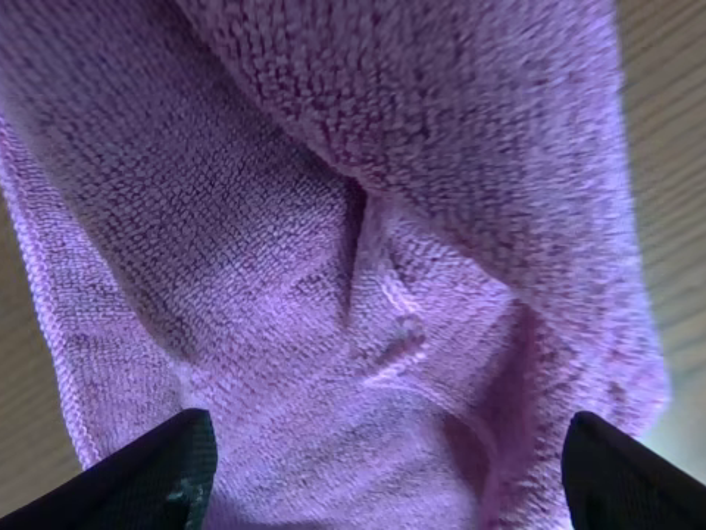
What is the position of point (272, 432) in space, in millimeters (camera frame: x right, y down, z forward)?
(-26, 54, 157)

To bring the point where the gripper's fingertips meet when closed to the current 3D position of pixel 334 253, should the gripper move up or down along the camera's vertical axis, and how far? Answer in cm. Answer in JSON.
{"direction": "up", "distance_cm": 3.7}

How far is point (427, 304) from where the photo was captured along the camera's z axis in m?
0.135

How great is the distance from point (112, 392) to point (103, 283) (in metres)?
0.036

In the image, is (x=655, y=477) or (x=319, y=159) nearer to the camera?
(x=655, y=477)

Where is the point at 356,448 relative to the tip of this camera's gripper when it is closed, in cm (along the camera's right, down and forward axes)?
(-0.4, 2.8, 6.8)

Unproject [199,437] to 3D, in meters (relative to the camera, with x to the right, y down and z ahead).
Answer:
(-0.030, 0.033, 0.094)

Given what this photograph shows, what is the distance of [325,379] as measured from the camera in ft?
0.480

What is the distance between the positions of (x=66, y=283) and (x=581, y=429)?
13.2cm

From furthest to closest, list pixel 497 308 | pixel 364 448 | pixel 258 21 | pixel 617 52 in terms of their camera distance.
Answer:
pixel 364 448, pixel 497 308, pixel 617 52, pixel 258 21

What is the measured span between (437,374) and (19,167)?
0.412ft

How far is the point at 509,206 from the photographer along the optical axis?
0.353 ft

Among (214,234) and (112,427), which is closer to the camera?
(214,234)

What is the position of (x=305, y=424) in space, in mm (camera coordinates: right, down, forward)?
(-15, 52, 156)

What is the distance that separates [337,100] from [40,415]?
141 mm

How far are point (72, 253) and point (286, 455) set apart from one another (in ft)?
0.297

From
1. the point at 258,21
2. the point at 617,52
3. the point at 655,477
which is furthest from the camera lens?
the point at 617,52

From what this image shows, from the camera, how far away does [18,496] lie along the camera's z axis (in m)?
0.172

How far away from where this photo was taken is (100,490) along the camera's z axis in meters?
0.064

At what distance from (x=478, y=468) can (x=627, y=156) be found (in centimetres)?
11.3

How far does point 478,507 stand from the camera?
0.170 m

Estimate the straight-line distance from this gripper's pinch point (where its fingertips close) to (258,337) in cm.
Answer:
5.5

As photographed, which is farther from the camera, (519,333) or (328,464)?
(328,464)

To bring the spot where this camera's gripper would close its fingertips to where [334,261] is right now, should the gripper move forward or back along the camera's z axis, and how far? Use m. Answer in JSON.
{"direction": "forward", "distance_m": 0.036}

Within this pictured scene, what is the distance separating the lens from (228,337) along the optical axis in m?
0.136

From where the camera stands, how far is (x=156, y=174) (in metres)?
0.113

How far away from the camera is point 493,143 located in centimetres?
10.2
